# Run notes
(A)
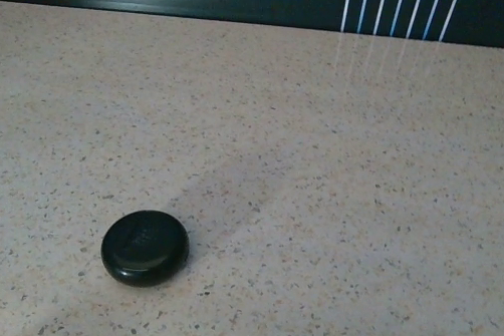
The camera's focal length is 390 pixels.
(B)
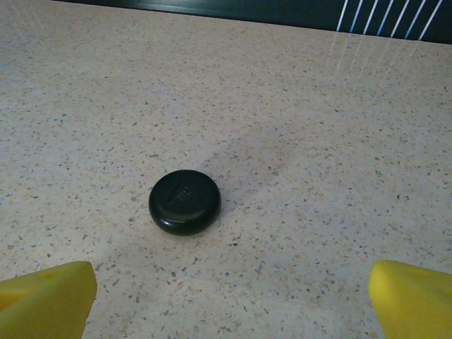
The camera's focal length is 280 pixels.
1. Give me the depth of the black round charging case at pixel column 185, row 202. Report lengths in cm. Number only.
18.1
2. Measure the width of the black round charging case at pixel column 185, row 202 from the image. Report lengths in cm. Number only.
4.8
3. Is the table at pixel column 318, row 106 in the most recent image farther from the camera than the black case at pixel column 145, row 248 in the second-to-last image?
Yep
